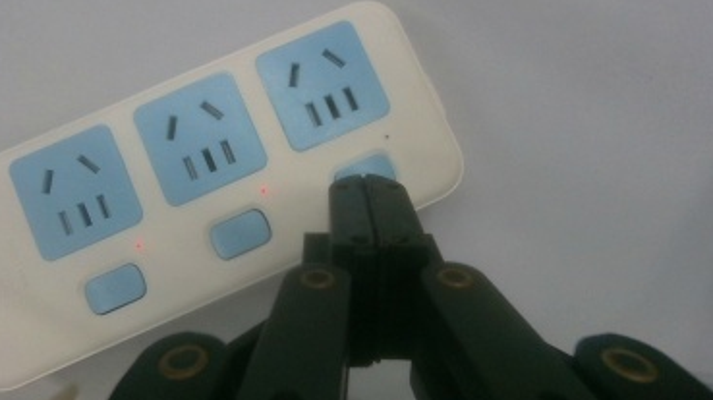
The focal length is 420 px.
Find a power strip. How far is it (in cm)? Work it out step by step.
Pixel: (116, 223)
Opposite edges: (142, 93), (229, 293)
Size in the image = √((229 − 142)² + (293 − 93)²) = 218 px
Real size ≈ 6.8 cm
Distance = focal length × real size ÷ size in the image = 420 × 6.8 ÷ 218 = 13.1 cm
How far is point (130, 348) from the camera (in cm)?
15.4
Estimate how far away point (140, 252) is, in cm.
12.8
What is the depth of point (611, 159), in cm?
16.3
